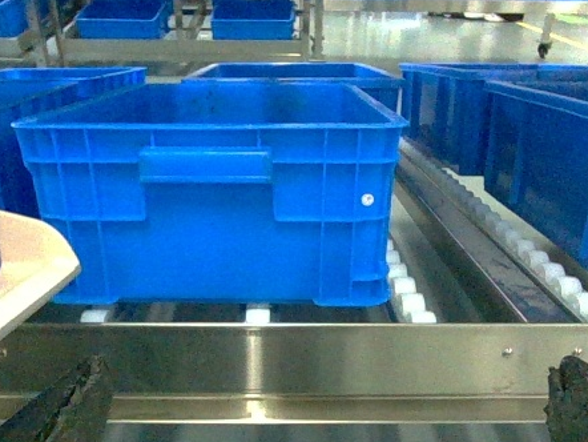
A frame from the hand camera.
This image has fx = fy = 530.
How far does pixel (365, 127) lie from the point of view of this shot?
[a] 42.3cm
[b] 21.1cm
[a] 42.3cm
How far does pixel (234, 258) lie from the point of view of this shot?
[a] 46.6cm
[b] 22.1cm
[a] 46.6cm
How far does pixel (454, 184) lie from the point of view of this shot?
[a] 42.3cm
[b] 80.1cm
[b] 80.1cm
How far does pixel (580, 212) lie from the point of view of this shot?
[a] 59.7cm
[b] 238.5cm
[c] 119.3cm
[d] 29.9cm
[a] 59.7cm
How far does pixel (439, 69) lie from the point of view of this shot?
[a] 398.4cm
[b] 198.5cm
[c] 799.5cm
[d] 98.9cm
[d] 98.9cm
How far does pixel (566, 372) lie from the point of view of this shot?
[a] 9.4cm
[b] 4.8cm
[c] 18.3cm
[a] 9.4cm
